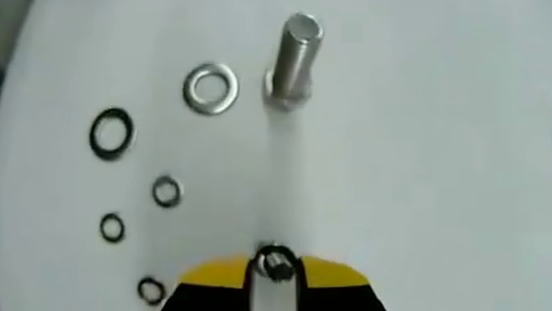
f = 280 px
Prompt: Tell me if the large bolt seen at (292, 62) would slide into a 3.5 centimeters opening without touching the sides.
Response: yes

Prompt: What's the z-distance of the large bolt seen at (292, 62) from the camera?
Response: 13.5 centimeters

